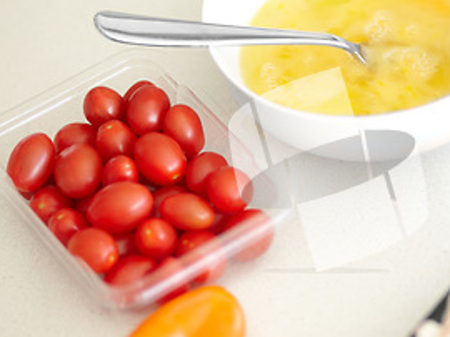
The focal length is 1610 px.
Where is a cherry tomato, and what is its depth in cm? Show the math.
Location: (120, 207)
Opposite edges: (87, 217), (150, 196)
Apparent size = sqrt((150 - 87)**2 + (217 - 196)**2) = 66 px
Actual size ~ 3.1 cm
Depth = focal length * actual size / apparent size = 1610 * 3.1 / 66 = 75.6 cm
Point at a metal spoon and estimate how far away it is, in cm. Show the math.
Location: (209, 35)
Opposite edges: (95, 25), (362, 49)
Apparent size = sqrt((362 - 95)**2 + (49 - 25)**2) = 268 px
Actual size ~ 12.8 cm
Depth = focal length * actual size / apparent size = 1610 * 12.8 / 268 = 76.9 cm
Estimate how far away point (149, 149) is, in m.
0.756
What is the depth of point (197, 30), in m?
0.765
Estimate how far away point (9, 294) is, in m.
0.759
